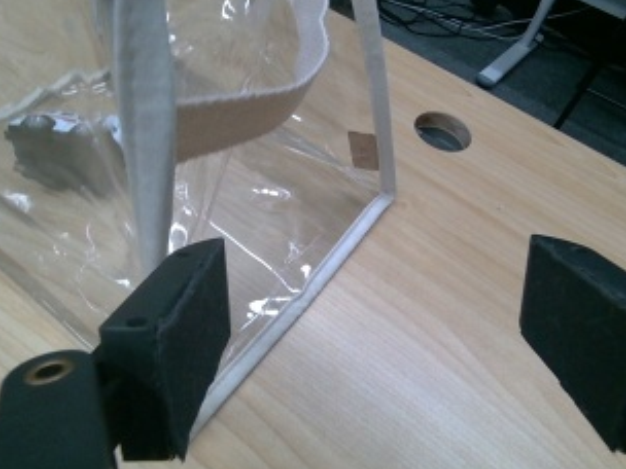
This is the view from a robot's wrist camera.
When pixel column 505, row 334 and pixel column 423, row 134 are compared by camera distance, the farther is pixel column 423, row 134.
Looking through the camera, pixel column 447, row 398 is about 0.24 m away.
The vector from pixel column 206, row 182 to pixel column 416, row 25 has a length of 1.64 m.
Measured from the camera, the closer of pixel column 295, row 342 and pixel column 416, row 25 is pixel column 295, row 342.
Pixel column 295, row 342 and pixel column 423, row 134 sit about 0.22 m from each other.
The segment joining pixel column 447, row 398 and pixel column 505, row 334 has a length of 0.06 m.
